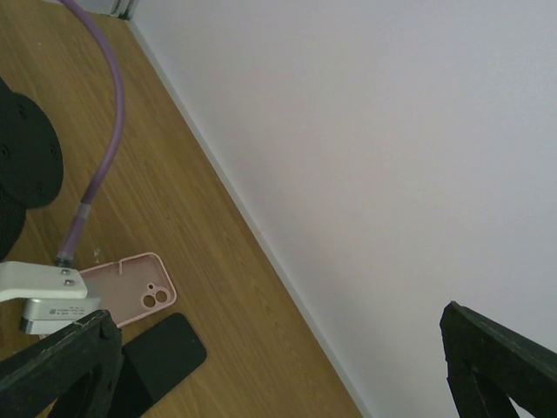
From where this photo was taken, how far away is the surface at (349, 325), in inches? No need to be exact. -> 23 in
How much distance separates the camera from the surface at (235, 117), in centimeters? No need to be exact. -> 61 cm
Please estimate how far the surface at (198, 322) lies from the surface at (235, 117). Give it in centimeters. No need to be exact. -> 36 cm
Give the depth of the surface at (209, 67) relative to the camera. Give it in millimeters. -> 623 mm
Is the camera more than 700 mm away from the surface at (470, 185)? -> no
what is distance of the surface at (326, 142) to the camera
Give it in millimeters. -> 518 mm
